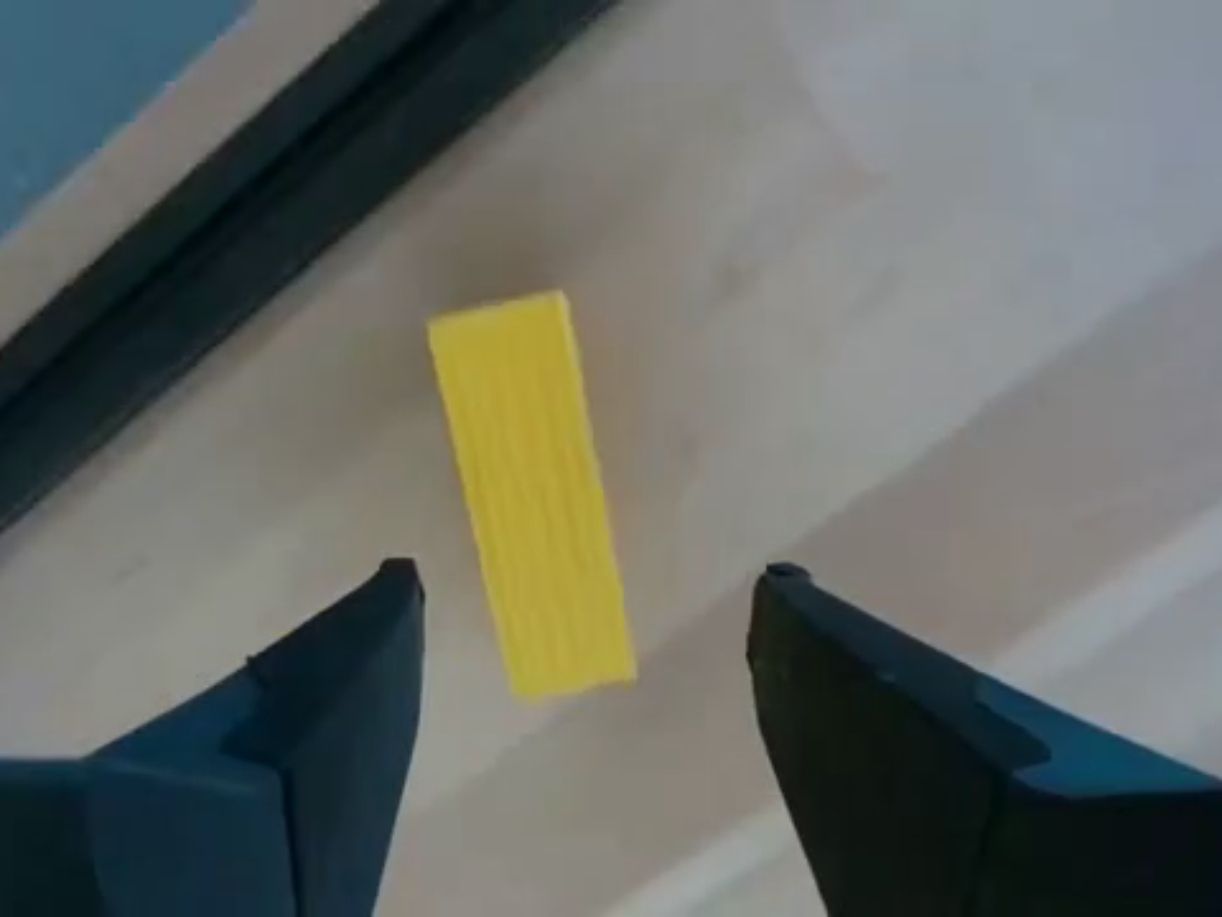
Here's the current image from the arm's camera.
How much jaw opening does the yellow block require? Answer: 2.3 cm
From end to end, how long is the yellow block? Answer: 7.1 cm
